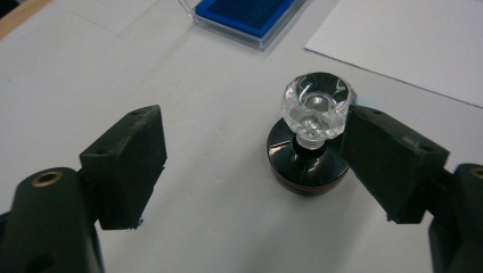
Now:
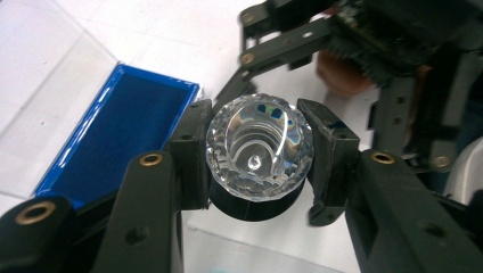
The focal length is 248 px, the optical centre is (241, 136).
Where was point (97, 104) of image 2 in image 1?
out of view
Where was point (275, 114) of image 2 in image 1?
out of view
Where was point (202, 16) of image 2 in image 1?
out of view
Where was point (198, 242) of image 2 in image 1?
[313, 61]
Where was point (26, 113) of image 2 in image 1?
out of view
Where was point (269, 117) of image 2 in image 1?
out of view
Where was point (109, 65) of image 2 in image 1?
out of view
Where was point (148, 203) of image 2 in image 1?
on the gripper
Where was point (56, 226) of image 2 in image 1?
on the gripper
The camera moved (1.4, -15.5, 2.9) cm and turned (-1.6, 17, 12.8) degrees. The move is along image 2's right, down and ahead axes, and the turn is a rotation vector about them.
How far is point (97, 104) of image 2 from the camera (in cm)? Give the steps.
Same point in image 1: out of view, so can't triangulate
Depth ≈ 21.5 cm
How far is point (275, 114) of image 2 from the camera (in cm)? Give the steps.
Same point in image 1: out of view, so can't triangulate
Depth ≈ 10.1 cm
